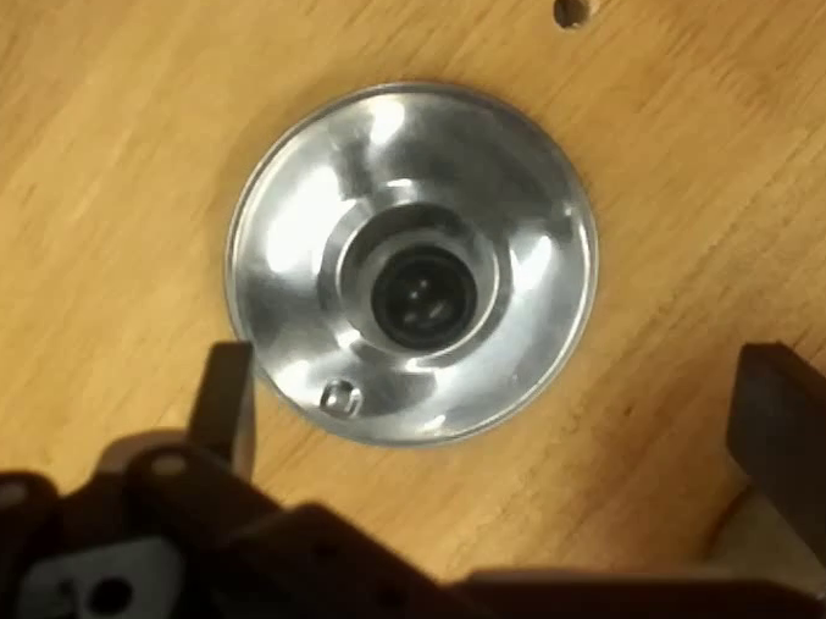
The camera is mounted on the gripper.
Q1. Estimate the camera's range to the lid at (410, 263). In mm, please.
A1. 208 mm.

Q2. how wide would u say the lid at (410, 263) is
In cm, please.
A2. 9.4 cm.

